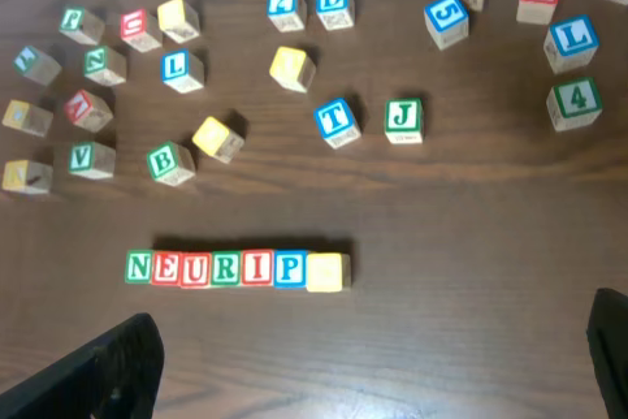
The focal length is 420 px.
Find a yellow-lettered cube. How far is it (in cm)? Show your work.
Position in the image: (329, 264)
Opposite edges: (307, 272), (349, 272)
Apparent size = 349 - 307 = 42 px
Physical size ≈ 3.4 cm
Depth = focal length · physical size / apparent size = 420 · 3.4 / 42 = 34.0 cm
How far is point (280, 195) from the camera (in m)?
0.40
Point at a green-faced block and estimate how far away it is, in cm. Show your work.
Position in the image: (225, 258)
Opposite edges: (225, 251), (225, 285)
Apparent size = 285 - 251 = 34 px
Physical size ≈ 2.9 cm
Depth = focal length · physical size / apparent size = 420 · 2.9 / 34 = 35.8 cm
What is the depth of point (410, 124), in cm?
35.5
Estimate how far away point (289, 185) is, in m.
0.40
